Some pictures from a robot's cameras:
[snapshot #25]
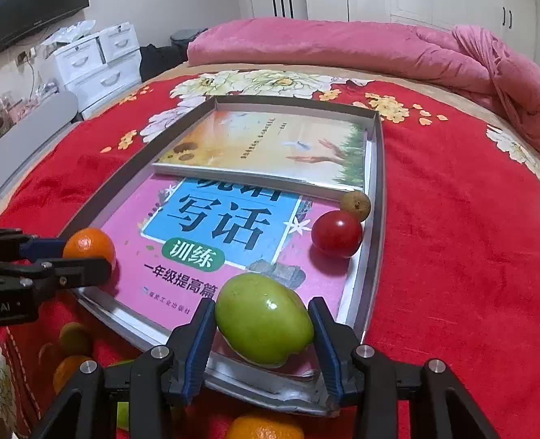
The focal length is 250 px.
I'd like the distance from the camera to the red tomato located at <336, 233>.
14 centimeters
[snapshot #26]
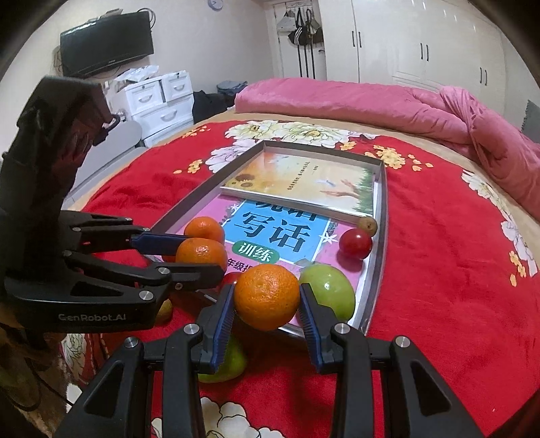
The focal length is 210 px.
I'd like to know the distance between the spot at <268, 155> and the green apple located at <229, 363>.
34 centimeters
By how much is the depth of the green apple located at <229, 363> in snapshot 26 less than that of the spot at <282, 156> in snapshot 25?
11 centimeters
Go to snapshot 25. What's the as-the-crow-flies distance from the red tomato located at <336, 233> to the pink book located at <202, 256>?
9 centimeters
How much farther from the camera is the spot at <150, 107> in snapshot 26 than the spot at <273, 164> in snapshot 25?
83 centimeters
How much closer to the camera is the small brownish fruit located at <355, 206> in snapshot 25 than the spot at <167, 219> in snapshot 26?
6 centimeters
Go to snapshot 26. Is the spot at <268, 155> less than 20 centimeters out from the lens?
No
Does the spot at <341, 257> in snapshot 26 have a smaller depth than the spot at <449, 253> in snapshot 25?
No
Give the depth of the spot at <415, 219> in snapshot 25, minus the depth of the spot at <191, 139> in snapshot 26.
-33 centimeters
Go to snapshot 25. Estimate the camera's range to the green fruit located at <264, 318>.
9 centimeters
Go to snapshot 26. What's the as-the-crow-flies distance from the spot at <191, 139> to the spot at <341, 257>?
52 centimeters
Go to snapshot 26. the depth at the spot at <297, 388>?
12 centimeters
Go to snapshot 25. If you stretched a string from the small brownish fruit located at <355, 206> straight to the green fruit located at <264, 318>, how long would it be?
11 centimeters
